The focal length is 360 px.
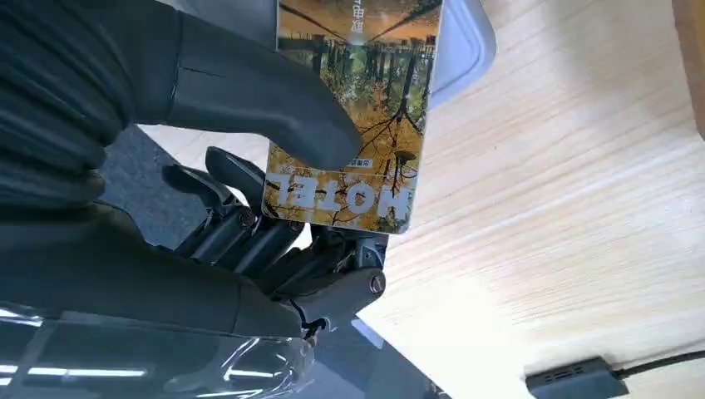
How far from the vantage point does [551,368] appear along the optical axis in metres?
0.332

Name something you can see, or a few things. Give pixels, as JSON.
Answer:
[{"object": "card", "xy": [353, 116]}]

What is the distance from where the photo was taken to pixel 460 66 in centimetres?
14.5
